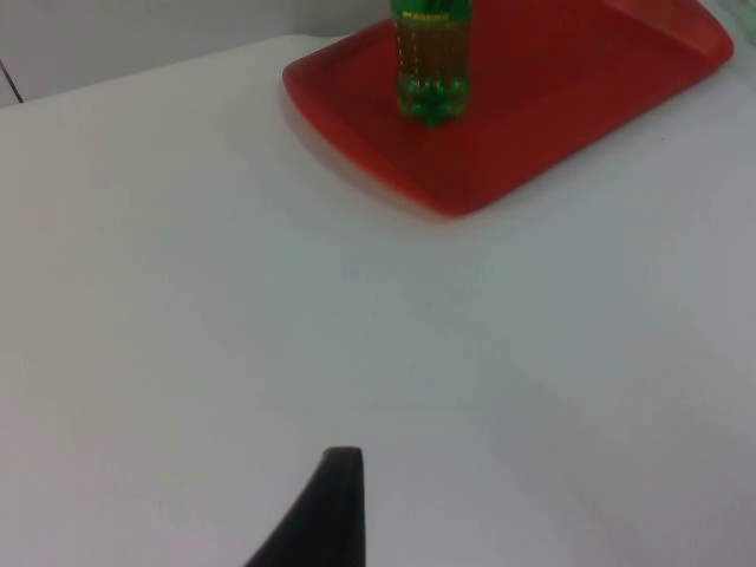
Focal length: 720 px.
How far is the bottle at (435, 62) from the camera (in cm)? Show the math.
Actual size: about 5.7 cm
Edge pixels: (398, 62), (467, 62)
Apparent size = 467 - 398 = 69 px
Distance from the camera = focal length * actual size / apparent size = 720 * 5.7 / 69 = 59.5 cm
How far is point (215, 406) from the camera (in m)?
0.462
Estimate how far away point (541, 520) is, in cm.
40.2
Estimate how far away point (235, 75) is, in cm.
70.7
